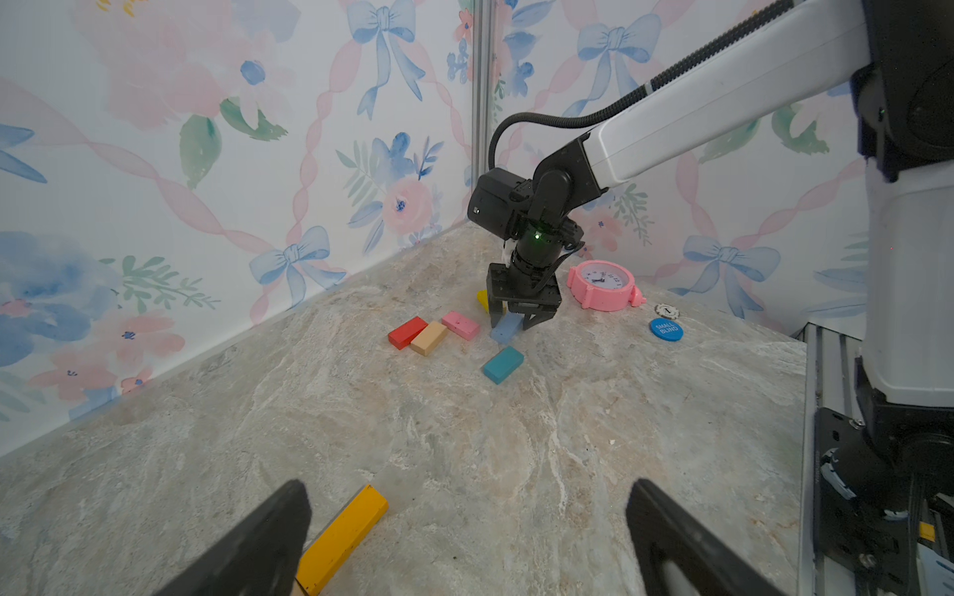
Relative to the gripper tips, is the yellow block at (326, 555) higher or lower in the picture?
lower

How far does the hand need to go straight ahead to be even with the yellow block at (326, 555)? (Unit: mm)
112

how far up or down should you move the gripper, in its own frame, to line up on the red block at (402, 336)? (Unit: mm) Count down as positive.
194

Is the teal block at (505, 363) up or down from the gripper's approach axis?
down

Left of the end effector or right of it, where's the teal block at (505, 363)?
right

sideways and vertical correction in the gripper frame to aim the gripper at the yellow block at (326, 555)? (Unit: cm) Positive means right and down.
[-13.2, 24.1]

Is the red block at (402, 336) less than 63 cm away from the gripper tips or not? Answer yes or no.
yes

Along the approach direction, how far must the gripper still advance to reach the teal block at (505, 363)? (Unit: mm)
334

